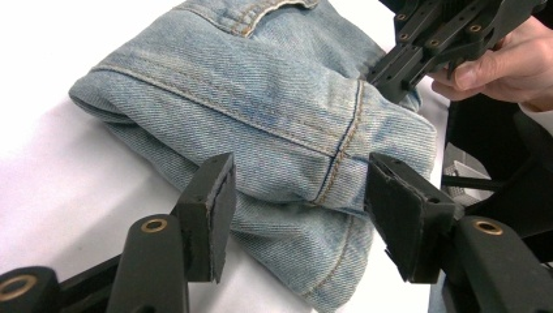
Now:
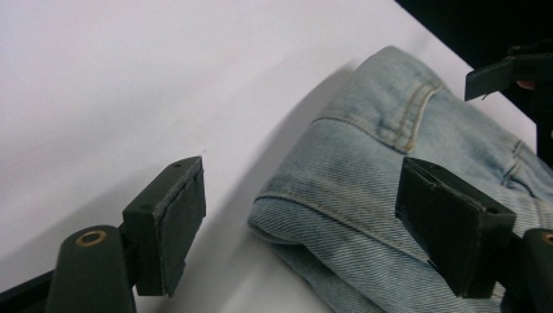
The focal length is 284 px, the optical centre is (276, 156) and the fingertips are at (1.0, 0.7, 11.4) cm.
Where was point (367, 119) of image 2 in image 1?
[210, 9]
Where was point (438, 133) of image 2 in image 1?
[291, 35]
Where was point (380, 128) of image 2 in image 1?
[222, 17]
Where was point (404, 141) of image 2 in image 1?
[242, 27]
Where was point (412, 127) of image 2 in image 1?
[254, 16]
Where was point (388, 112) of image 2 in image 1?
[234, 4]
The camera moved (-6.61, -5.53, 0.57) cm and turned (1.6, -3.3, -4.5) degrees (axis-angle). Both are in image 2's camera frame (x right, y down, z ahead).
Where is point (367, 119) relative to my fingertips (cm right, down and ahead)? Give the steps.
In image 1: (210, 9)
Lens distortion: small
Corrected for the turn = (210, 9) rotated by (-1.6, 3.3, 4.5) degrees = (239, 16)
Shift in x = 239 - 367 = -128 px
Pixels from centre = 239 - 276 = -37 px
Depth = (focal length * move right - pixels from centre * move ahead) / shift = (284 * (-6.61) - (-37) * 0.57) / (-128) = (-1877.24 - (-21.09)) / (-128) = -1856.15 / (-128) = 14.5 cm
Right of the camera = (x - centre x) * depth / focal length = (367 - 276) * 14.5 / 284 = 4.6 cm
Down from the camera = (y - centre y) * depth / focal length = (119 - 156) * 14.5 / 284 = -1.9 cm
Offset = (right, down, depth) - fingertips = (4.6, -1.9, 14.5) - (1.0, 0.7, 11.4) = (3.6, -2.6, 3.1) cm
Between the fingers? no
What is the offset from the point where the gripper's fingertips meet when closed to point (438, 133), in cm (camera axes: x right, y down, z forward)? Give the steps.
In image 1: (291, 35)
Lens distortion: small
Corrected for the turn = (291, 35) rotated by (-1.6, 3.3, 4.5) degrees = (316, 46)
Shift in x = 316 - 438 = -122 px
Pixels from centre = 316 - 276 = 40 px
Depth = (focal length * move right - pixels from centre * move ahead) / shift = (284 * (-6.61) - 40 * 0.57) / (-122) = (-1877.24 - 22.8) / (-122) = -1900.04 / (-122) = 15.6 cm
Right of the camera = (x - centre x) * depth / focal length = (438 - 276) * 15.6 / 284 = 8.9 cm
Down from the camera = (y - centre y) * depth / focal length = (133 - 156) * 15.6 / 284 = -1.3 cm
Offset = (right, down, depth) - fingertips = (8.9, -1.3, 15.6) - (1.0, 0.7, 11.4) = (7.9, -2.0, 4.2) cm
Between the fingers? no
